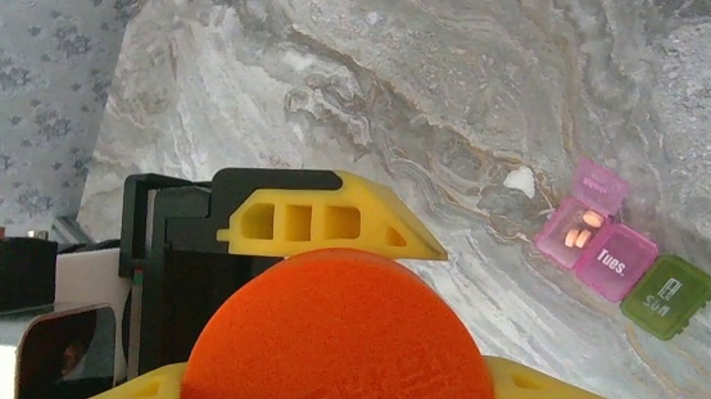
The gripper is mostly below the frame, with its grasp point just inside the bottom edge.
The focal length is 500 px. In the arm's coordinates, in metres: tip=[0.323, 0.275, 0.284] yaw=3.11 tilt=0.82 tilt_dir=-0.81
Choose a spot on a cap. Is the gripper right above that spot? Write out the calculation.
Cap: at (338, 393)
Where the gripper would land: (588, 291)
Gap right in the image: about 0.015 m (measured parallel to the ground, though from here the point appears left of the landing spot)
Gap up in the image: about 0.006 m (measured parallel to the ground, though from here the point appears below the landing spot)
Image right, in the arm's axes = (cos(yaw), sin(yaw)) = (cos(3.11), sin(3.11)) = (-1.000, 0.032)
Image up, in the arm's axes = (-sin(yaw), cos(yaw)) = (-0.032, -1.000)
Move = gap right * image right + gap up * image up = 0.015 * (-1.000, 0.032) + 0.006 * (-0.032, -1.000) = (-0.015, -0.006) m
New position = tip + move = (0.323, 0.275) + (-0.015, -0.006) = (0.308, 0.269) m
Distance to move = sqrt((-0.015)^2 + (-0.006)^2) = 0.016 m
Lined up (within 0.02 m)? 0.016 < 0.02, so yes
